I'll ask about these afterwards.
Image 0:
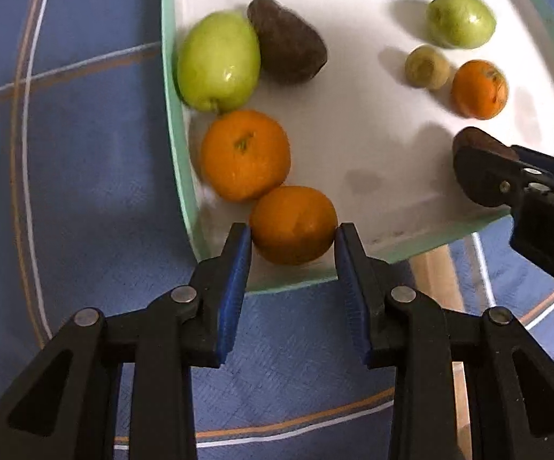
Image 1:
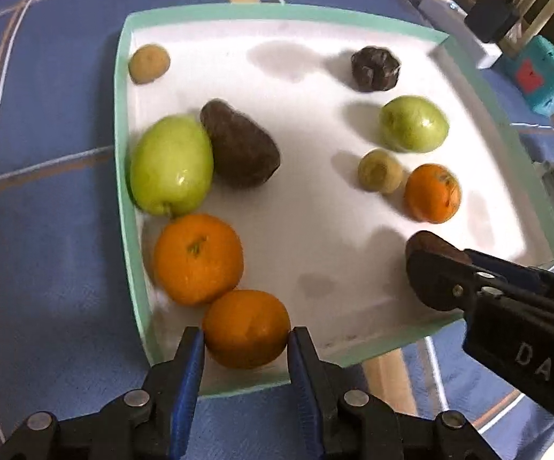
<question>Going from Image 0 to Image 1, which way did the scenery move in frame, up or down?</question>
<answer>down</answer>
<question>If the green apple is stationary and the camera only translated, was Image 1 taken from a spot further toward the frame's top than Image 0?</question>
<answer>yes</answer>
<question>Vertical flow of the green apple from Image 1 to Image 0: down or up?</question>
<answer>up</answer>
